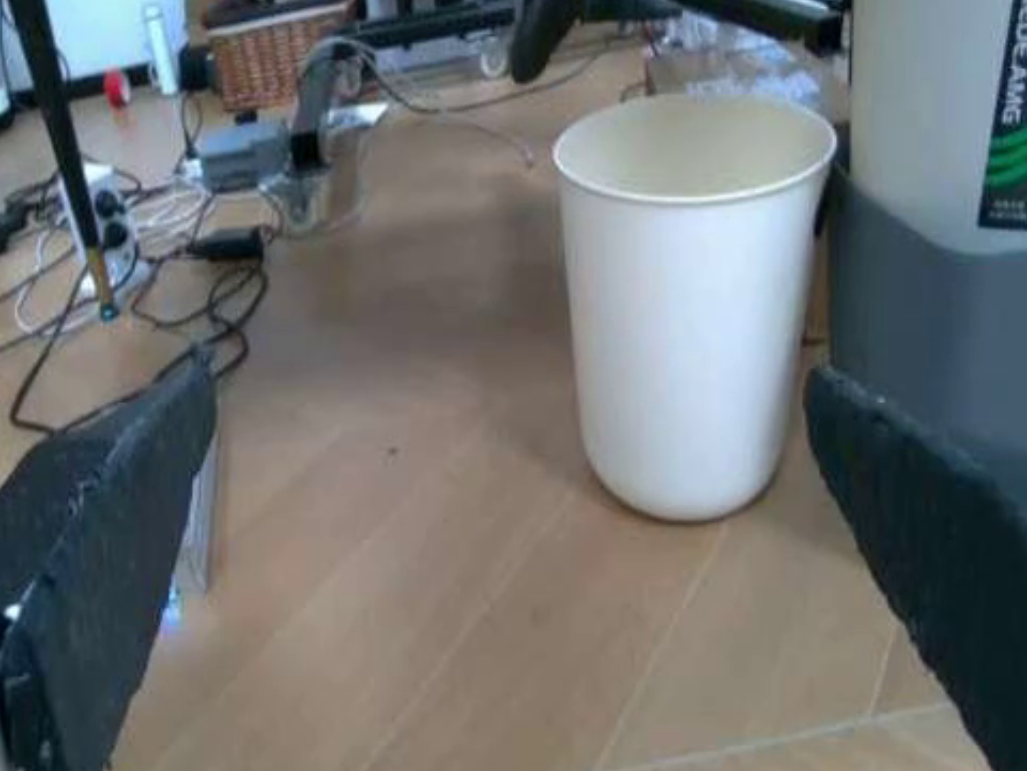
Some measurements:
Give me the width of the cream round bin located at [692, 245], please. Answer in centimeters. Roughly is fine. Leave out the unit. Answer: 19
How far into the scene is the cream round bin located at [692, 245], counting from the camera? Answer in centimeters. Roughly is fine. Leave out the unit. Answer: 51
